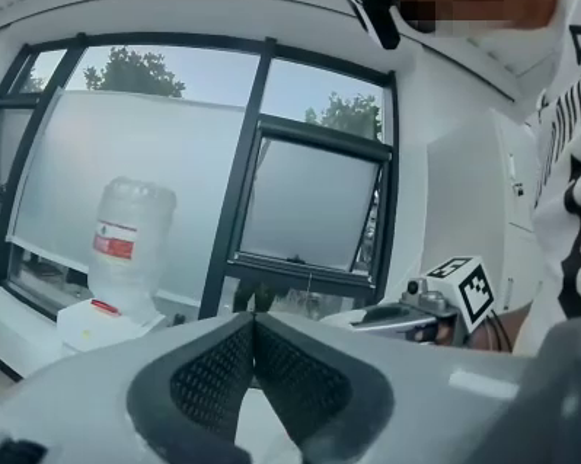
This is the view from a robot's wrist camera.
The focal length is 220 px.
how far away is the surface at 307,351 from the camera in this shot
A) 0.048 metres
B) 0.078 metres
B

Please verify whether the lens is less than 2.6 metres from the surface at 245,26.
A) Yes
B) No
A

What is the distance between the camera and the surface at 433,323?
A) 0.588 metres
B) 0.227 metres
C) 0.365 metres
B

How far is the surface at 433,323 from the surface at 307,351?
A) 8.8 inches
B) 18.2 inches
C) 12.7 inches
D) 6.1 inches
A

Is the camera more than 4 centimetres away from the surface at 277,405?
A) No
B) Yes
B

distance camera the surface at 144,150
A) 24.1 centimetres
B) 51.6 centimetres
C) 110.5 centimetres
C

